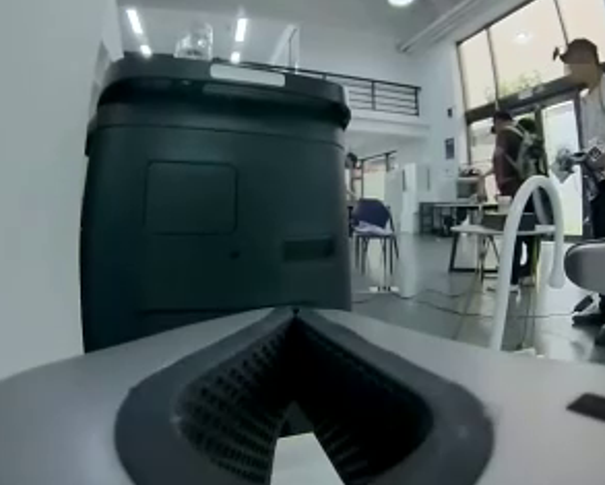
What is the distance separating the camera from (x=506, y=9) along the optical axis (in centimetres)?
423.7

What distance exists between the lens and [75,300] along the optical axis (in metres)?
0.31

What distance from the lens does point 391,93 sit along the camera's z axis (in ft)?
20.00

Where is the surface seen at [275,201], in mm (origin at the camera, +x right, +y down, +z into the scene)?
(-48, -72, 552)

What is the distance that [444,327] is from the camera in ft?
6.29

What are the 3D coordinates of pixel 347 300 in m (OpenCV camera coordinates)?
(0.096, 0.124, 0.678)

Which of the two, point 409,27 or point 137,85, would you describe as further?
point 409,27

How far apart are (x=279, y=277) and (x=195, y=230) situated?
173mm

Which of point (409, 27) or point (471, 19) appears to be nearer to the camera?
point (471, 19)

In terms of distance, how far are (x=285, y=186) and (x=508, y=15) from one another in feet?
22.62

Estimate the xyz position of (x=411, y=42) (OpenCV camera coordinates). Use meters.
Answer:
(2.437, -4.162, 5.551)

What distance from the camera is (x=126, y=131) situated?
452 millimetres

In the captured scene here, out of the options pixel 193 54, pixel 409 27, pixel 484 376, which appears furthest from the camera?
pixel 409 27

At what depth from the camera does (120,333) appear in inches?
19.38

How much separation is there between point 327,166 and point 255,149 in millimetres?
154

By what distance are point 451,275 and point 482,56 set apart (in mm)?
4993

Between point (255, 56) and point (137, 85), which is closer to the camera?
point (137, 85)

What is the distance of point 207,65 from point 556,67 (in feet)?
20.04

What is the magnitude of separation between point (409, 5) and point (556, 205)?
6844mm

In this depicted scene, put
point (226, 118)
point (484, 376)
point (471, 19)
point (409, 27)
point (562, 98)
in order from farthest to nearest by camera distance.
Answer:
point (409, 27)
point (471, 19)
point (562, 98)
point (226, 118)
point (484, 376)

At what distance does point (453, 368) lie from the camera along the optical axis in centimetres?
7.6

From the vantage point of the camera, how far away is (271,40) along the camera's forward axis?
5193 mm

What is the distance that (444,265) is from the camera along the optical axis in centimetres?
360.6
